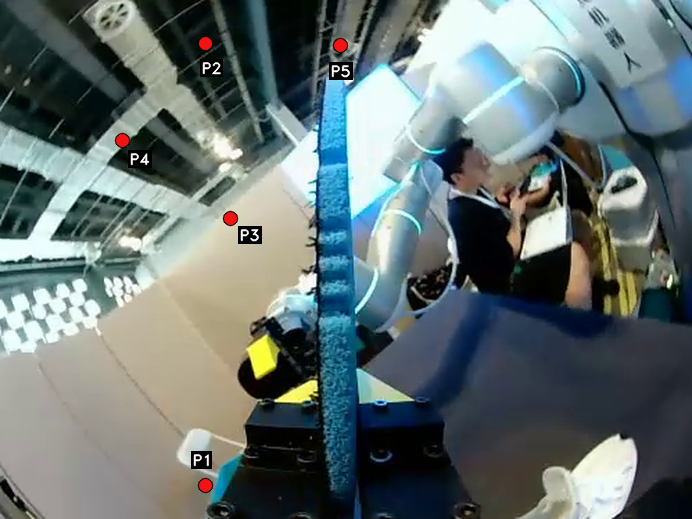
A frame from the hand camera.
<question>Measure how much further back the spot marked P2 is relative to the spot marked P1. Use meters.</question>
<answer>2.17</answer>
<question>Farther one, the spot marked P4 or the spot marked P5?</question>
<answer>spot marked P5</answer>
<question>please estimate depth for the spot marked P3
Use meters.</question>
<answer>2.30</answer>
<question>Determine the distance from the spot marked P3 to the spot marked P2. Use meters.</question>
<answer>4.11</answer>
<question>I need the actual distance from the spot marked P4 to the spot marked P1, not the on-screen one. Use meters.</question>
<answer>5.21</answer>
